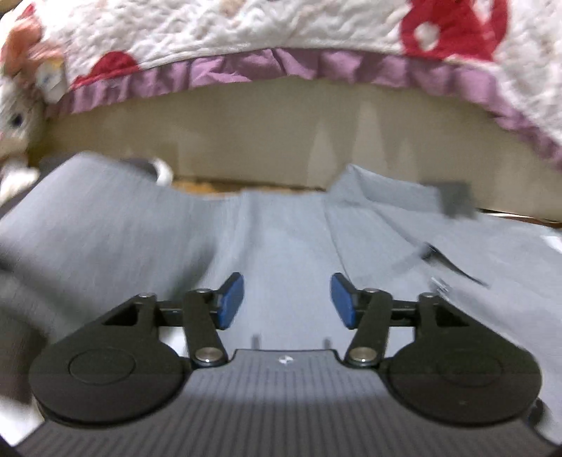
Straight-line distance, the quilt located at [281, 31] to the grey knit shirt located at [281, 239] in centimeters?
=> Straight line: 27.3 cm.
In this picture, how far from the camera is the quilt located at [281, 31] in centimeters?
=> I'd estimate 26.1 cm.
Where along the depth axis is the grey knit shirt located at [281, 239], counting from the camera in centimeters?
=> Close to 34.8 cm.
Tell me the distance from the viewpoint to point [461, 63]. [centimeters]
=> That's 22.7 cm.
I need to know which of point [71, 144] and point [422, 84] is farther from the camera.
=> Point [71, 144] is the more distant one.
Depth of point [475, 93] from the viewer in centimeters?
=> It's 22.9 cm away.
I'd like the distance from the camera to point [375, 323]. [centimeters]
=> Approximately 7.5 cm.
